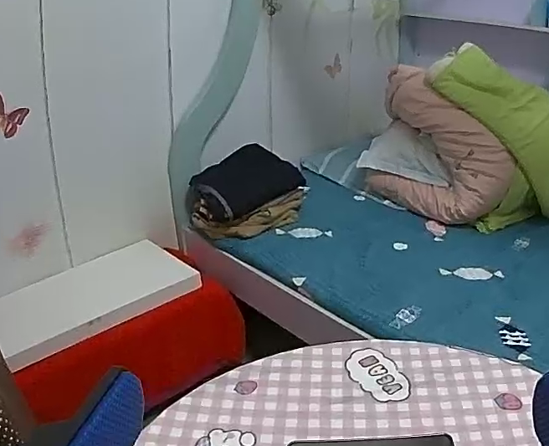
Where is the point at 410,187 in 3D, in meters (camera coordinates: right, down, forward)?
(0.434, -0.114, 1.604)

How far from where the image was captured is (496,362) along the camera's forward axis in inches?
22.31

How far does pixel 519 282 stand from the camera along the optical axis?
1215mm

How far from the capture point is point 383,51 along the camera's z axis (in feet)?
6.79

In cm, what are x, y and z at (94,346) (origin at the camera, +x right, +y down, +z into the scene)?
(-45.5, 30.1, 120.2)

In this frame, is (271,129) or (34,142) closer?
(34,142)

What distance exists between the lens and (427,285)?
124.1 cm

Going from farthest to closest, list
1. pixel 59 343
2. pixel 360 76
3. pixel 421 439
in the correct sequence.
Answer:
pixel 360 76 → pixel 59 343 → pixel 421 439

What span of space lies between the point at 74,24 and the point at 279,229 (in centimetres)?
85.0

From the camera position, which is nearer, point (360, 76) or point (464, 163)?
point (464, 163)

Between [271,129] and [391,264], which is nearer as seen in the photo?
[391,264]

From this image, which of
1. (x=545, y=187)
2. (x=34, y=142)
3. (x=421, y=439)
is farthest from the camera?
(x=545, y=187)

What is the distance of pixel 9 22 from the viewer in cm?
113.4

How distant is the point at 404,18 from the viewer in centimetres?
207.5

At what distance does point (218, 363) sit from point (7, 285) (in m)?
0.67

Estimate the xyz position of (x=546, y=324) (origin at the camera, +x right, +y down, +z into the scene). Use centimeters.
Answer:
(61.9, 23.5, 104.7)

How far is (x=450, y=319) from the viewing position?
1.11 metres

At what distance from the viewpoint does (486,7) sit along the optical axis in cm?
179.3

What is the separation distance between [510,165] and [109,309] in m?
1.20

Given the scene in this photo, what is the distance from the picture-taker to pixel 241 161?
1.60m

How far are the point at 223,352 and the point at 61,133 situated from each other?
0.78 meters

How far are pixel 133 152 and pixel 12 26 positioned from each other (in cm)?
53.6

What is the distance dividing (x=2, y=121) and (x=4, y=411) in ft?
2.79
